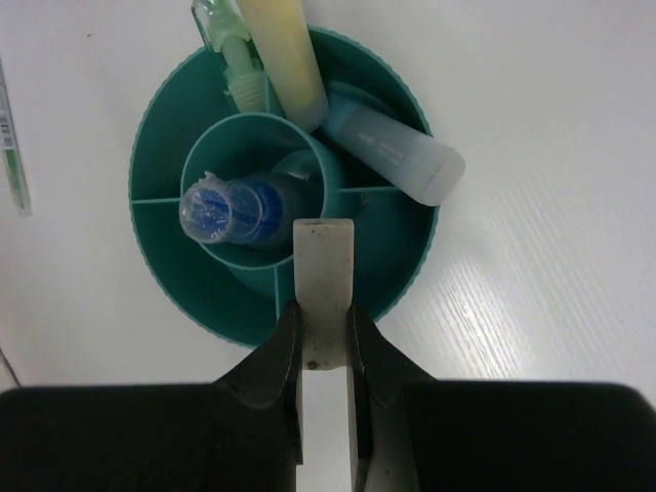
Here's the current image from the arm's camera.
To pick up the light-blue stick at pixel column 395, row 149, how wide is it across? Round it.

1 inch, roughly.

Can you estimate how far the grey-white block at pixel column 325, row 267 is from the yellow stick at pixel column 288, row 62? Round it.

Straight line: 4 inches.

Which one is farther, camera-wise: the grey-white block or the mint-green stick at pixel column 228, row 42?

The more distant is the mint-green stick.

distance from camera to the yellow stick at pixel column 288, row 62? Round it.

Close to 7 inches.

